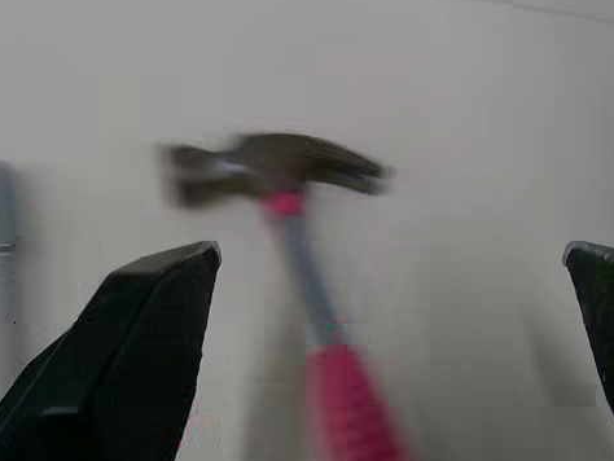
Query: Could you work out the distance between point [102, 358] and point [308, 374]? I need it in mm. Return JSON.
Result: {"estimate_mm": 94}
Query: Depth comparison between point [308, 374] and point [375, 200]: which is farther? Return JSON.
Result: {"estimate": "point [375, 200]"}
Query: Please tell me the depth of point [102, 358] as seen from the camera. I need it in mm. Return JSON.
Result: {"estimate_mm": 63}
Query: Which is closer: point [8, 247], point [165, 325]? Return JSON.
Result: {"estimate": "point [165, 325]"}
Query: i need the depth for point [8, 198]
I need it in mm. Return JSON.
Result: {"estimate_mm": 167}
Query: How far is point [194, 216] from me, looking through this camera? I need it in mm. Return JSON.
Result: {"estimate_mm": 172}
Query: How far would I have to move to get from point [194, 216] to point [165, 325] in a straight line? I need it in mm. Return JSON.
Result: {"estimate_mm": 99}
Query: Estimate the distance that separates point [375, 200] and point [8, 198]. I need it in mm. Return JSON.
Result: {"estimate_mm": 119}
